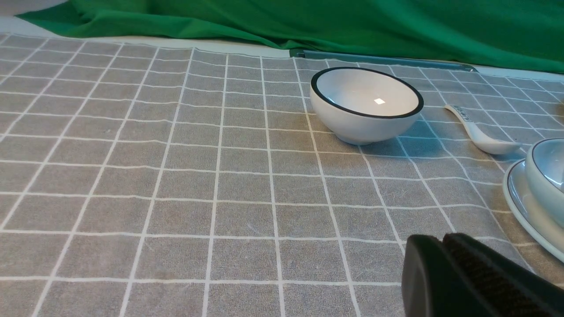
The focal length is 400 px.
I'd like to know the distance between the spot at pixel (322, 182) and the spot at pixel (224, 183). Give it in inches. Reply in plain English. distance from the spot at pixel (322, 182) to the spot at pixel (224, 183) is roughly 3.4 inches
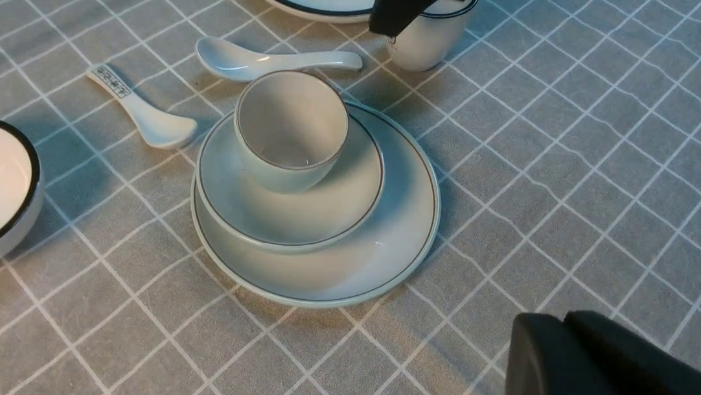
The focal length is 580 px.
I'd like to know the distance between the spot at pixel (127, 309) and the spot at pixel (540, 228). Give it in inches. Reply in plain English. distance from the spot at pixel (127, 309) to the spot at pixel (540, 228) is roughly 12.0 inches
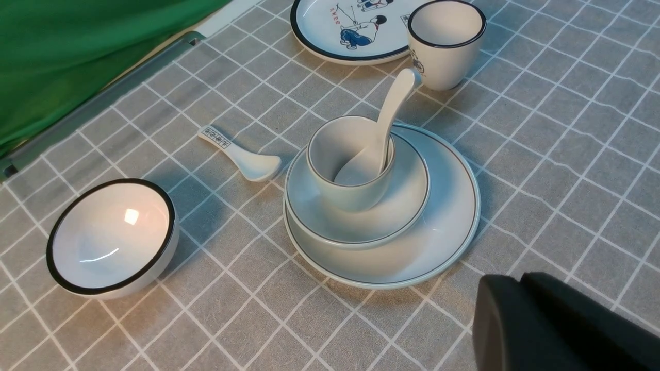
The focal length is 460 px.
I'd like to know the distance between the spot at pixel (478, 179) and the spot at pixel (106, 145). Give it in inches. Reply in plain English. distance from the spot at pixel (478, 179) to the spot at pixel (106, 145) is roughly 16.1 inches
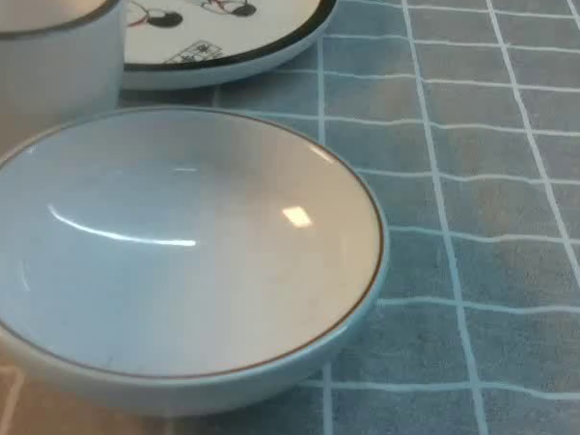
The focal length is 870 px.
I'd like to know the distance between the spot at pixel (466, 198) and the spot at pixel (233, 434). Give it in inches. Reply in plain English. distance from the spot at pixel (466, 198) to the spot at pixel (233, 434) is roughly 5.6 inches
